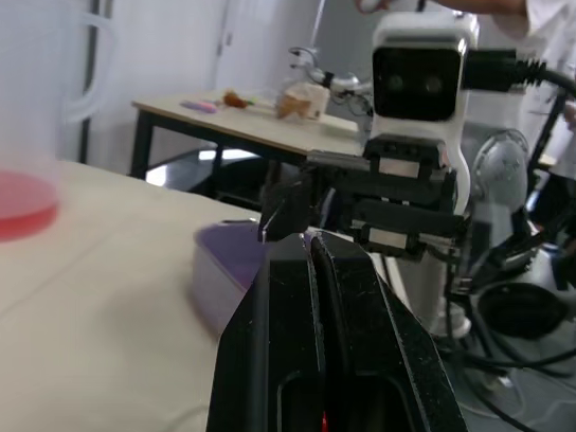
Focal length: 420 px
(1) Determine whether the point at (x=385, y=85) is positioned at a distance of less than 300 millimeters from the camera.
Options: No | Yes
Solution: Yes
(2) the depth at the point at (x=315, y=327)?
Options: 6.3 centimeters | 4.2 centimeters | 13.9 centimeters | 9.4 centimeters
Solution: 6.3 centimeters
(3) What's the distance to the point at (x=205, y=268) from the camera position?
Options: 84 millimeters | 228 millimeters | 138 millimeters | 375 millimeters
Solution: 375 millimeters
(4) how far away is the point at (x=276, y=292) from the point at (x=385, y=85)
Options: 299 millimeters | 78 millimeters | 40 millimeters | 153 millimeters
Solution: 153 millimeters
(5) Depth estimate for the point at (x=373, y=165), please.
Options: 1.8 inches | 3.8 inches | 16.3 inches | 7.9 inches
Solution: 7.9 inches
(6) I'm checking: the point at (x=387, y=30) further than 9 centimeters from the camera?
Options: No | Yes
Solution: Yes
